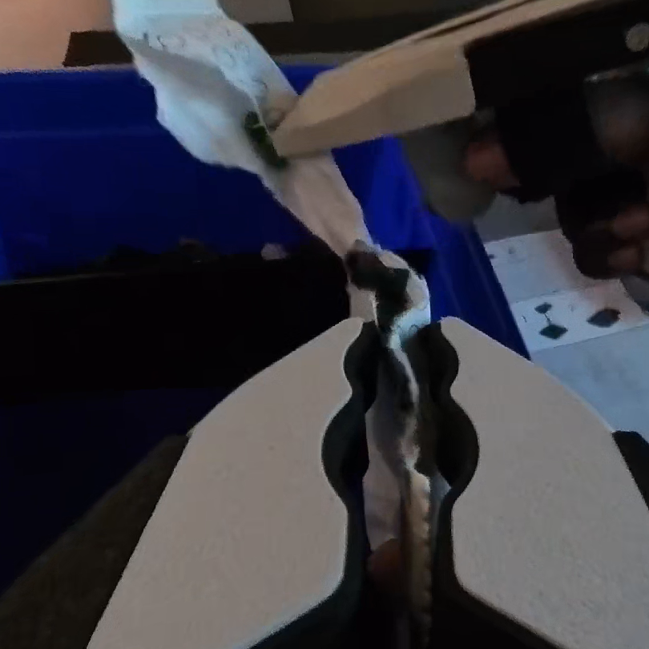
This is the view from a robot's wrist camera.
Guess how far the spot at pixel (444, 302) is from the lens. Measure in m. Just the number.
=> 0.255
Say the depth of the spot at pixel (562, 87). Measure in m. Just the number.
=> 0.153
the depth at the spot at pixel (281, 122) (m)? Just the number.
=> 0.177
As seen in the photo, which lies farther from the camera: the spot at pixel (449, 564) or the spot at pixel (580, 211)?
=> spot at pixel (580, 211)
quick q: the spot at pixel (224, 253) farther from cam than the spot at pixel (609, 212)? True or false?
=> true
